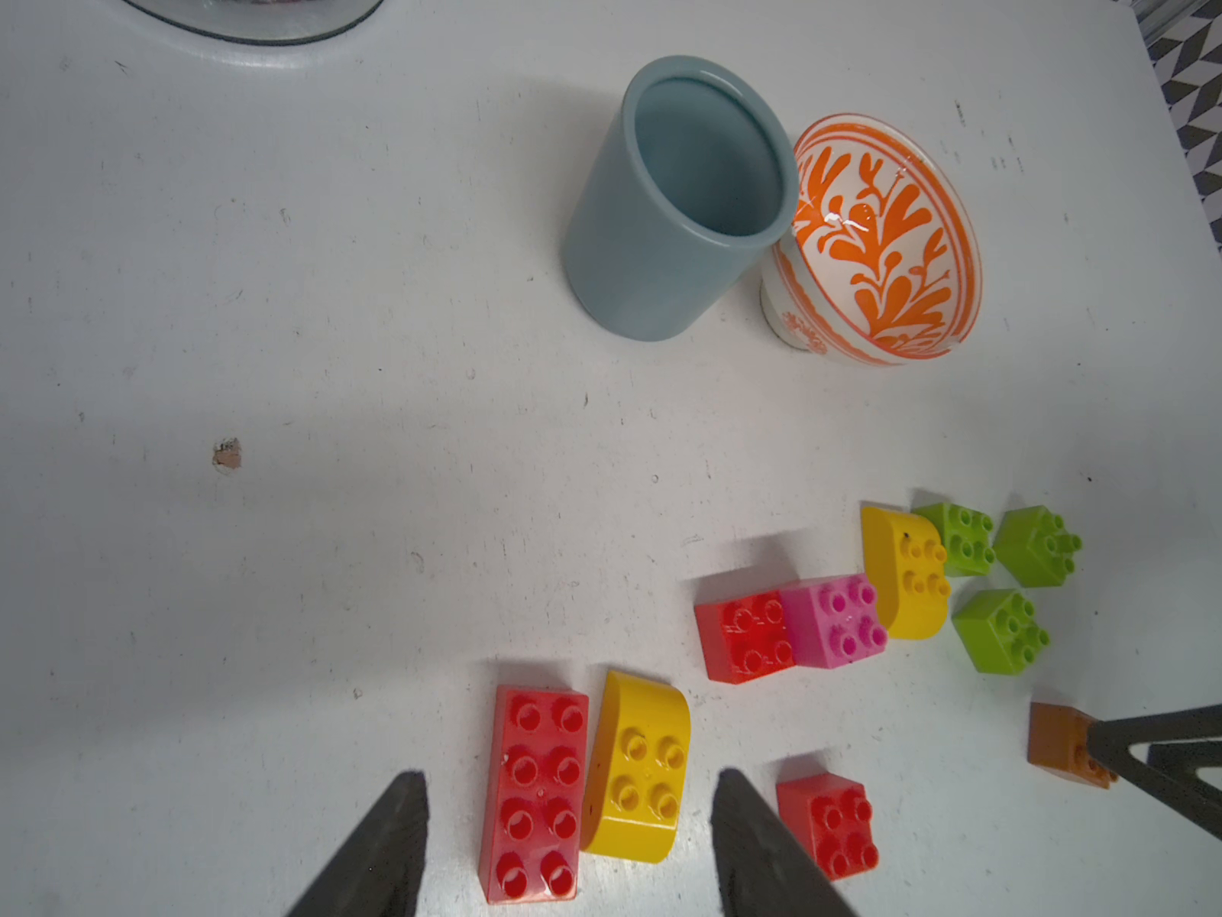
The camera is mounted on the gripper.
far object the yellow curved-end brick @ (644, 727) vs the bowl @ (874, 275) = bowl
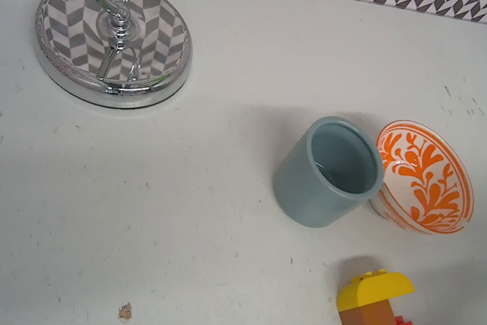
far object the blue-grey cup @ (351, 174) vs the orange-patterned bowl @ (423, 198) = orange-patterned bowl
